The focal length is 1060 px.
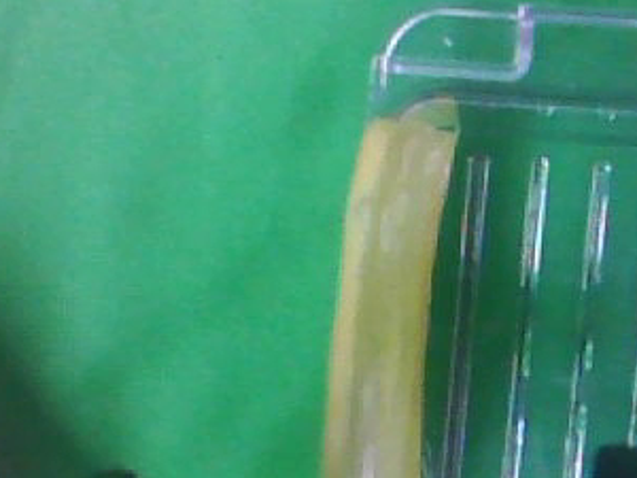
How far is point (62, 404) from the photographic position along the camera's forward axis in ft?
0.683

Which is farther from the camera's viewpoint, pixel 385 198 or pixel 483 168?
pixel 483 168

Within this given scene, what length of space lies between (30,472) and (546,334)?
0.104m

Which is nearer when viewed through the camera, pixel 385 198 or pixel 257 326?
pixel 385 198

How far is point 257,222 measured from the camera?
0.202 meters

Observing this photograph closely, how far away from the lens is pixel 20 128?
0.207 metres

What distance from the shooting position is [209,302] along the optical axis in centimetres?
20.4

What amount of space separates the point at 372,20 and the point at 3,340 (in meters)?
0.094

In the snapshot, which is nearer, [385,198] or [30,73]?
[385,198]

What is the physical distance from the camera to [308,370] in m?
0.203

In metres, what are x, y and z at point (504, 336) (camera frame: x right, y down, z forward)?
(0.035, 0.019, 0.200)

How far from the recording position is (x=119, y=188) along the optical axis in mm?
205

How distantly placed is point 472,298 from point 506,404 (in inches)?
0.85

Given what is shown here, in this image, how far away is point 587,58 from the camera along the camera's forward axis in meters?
0.196

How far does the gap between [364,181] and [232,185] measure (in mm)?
71

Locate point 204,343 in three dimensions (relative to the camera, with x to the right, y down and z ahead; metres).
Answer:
(-0.022, 0.020, 0.205)

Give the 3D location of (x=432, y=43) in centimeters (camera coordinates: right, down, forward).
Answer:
(2.1, -3.6, 19.7)

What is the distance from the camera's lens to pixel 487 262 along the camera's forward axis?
0.655 ft

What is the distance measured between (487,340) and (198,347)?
5.5cm

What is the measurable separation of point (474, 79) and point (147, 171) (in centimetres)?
6.4

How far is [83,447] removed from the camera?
20.8cm
